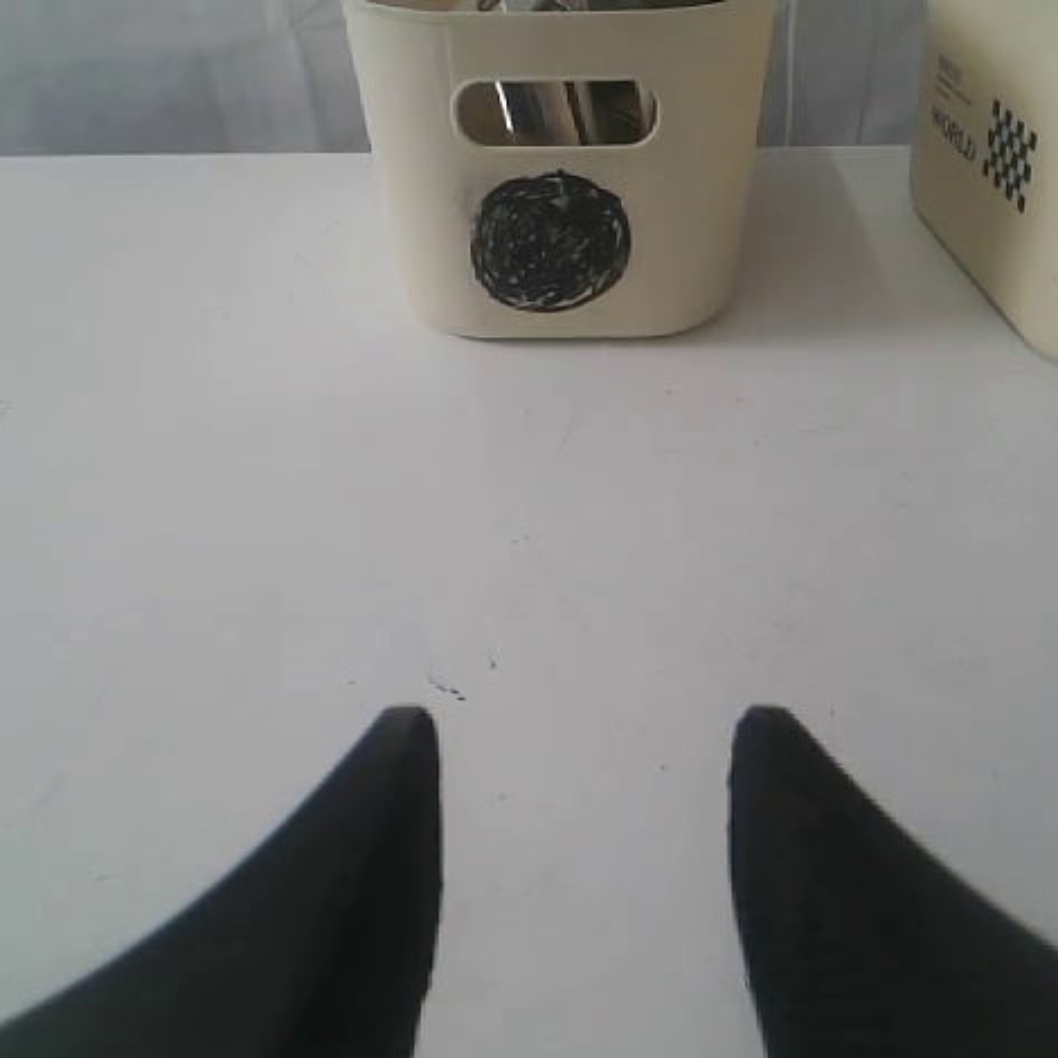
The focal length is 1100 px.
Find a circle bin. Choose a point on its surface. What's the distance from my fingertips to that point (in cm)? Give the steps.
Where the fingertips would meet: at (586, 785), depth ≈ 12.0 cm
Circle bin: at (525, 241), depth ≈ 46.1 cm
Forward = object depth - fingertip depth = 46.1 - 12.0 = 34.1 cm
Right of the fingertips ≈ -2.1 cm
Down from the fingertips ≈ -13.5 cm
Total distance = √(forward² + right² + down²) = √(34.1² + (-2.1)² + (-13.5)²) = 36.7 cm
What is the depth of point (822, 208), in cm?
61.9
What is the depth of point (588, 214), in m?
0.45
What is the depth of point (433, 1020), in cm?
25.2
